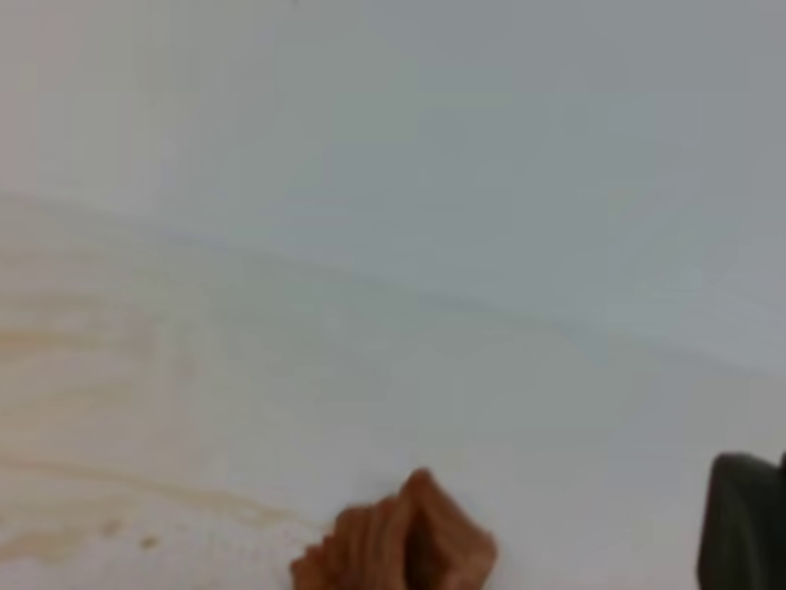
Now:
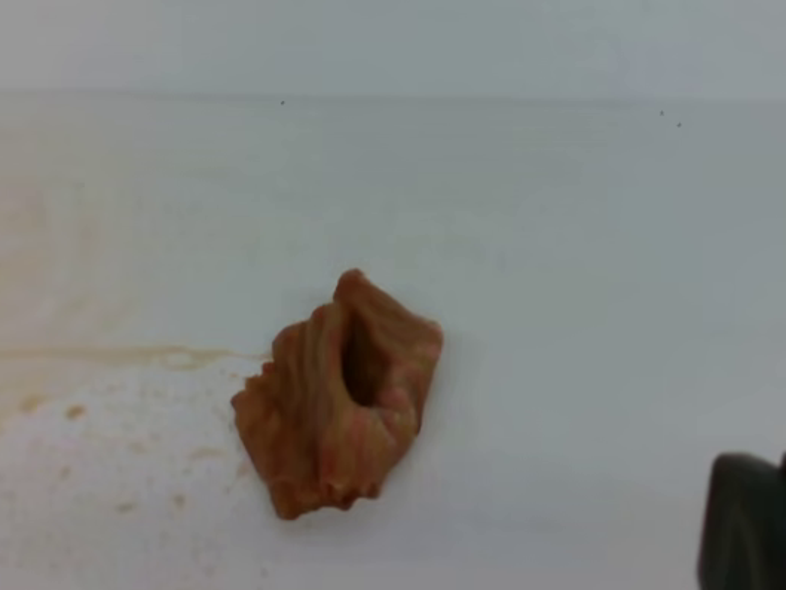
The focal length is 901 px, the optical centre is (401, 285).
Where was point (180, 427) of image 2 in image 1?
[239, 579]
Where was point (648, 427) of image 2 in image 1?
out of view
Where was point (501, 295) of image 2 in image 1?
[553, 513]
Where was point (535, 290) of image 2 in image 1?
[586, 516]
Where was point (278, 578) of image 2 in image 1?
out of view
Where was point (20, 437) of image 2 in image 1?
[96, 558]
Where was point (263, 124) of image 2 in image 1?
[362, 299]
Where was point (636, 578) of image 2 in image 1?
out of view
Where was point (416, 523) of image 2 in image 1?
out of view
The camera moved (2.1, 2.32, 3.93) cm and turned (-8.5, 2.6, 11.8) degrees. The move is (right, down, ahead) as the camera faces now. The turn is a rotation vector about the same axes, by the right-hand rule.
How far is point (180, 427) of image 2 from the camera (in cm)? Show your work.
In image 1: (239, 579)
Lens distortion: small
Without the rotation = (239, 579) rotated by (8.5, -2.6, -11.8) degrees = (252, 469)
Disparity in x = 252 − 180 = 72 px
Pixels from centre = 252 − 401 = -149 px
Depth = (focal length × move right − pixels from centre × move ahead) ÷ disparity = (901 × 2.1 − (-149) × 3.93) ÷ 72 = (1892.1 − (-585.57)) ÷ 72 = 2477.67 ÷ 72 = 34.4 cm
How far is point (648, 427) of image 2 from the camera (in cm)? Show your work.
In image 1: out of view, so can't triangulate
Depth by eye ≈ 34.2 cm
